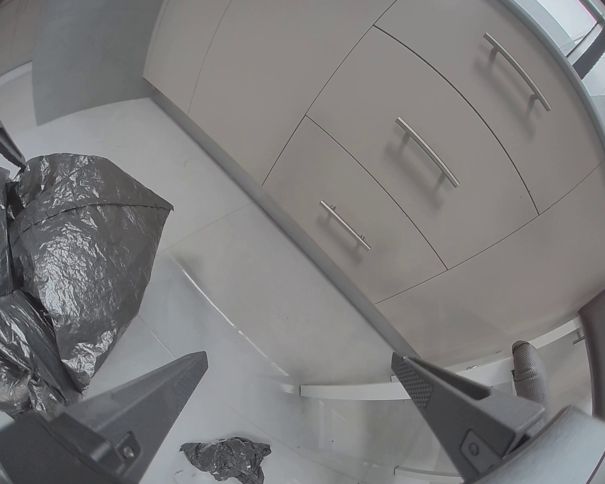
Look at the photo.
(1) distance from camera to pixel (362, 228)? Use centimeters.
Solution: 43.6cm
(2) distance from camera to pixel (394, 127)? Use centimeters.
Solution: 30.7cm
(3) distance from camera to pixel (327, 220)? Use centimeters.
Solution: 46.9cm
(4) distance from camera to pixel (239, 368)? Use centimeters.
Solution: 34.5cm
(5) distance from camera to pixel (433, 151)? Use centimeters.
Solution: 27.5cm
